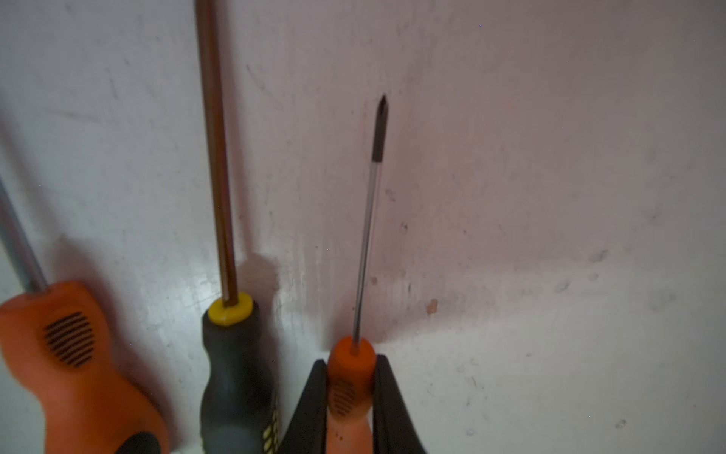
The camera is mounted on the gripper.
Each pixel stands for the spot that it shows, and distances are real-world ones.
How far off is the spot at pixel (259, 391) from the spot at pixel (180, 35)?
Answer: 0.099m.
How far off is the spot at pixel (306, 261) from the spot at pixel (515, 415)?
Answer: 0.122m.
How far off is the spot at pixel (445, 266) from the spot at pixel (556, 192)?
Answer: 0.042m.
